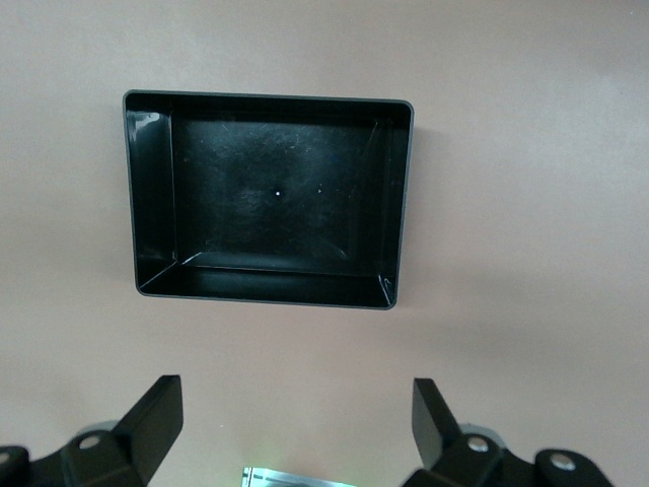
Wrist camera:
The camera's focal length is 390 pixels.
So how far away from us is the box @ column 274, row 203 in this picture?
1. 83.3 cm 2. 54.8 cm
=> 2. 54.8 cm
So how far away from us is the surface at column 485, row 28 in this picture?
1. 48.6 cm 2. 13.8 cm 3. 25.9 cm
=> 1. 48.6 cm
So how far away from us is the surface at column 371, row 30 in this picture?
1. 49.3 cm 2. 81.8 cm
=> 1. 49.3 cm
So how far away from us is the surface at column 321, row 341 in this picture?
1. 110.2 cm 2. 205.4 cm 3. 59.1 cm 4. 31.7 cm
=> 3. 59.1 cm
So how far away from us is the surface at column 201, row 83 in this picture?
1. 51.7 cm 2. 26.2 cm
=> 1. 51.7 cm
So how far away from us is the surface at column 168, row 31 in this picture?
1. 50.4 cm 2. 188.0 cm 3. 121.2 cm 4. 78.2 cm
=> 1. 50.4 cm
